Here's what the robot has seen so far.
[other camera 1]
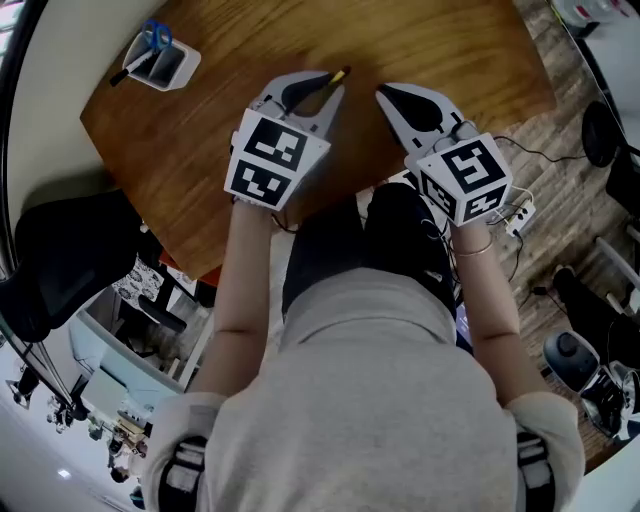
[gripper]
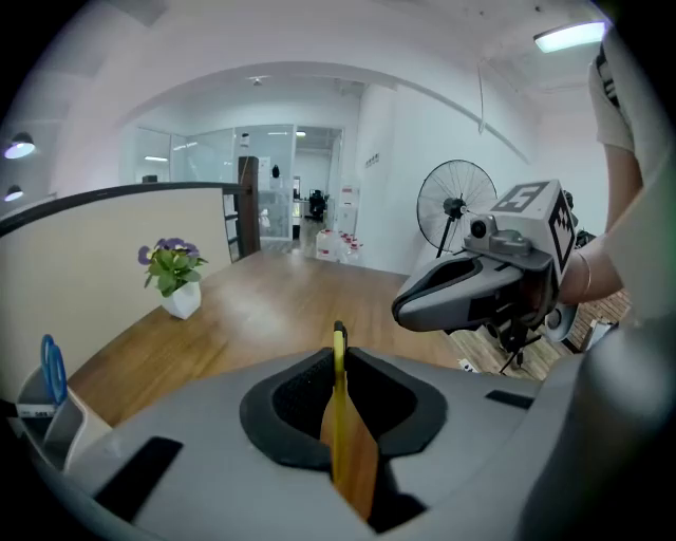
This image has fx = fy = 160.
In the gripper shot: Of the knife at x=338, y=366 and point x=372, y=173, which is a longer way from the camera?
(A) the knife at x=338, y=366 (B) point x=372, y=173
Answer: (B)
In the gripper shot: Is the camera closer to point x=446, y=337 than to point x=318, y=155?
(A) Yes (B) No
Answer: (A)
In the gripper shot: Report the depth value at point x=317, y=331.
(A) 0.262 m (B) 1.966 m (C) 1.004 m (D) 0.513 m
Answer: (A)
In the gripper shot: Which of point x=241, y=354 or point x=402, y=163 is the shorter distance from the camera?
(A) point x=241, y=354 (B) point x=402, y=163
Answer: (A)
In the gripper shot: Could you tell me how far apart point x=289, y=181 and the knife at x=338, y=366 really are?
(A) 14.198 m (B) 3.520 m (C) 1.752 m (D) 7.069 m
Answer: (B)
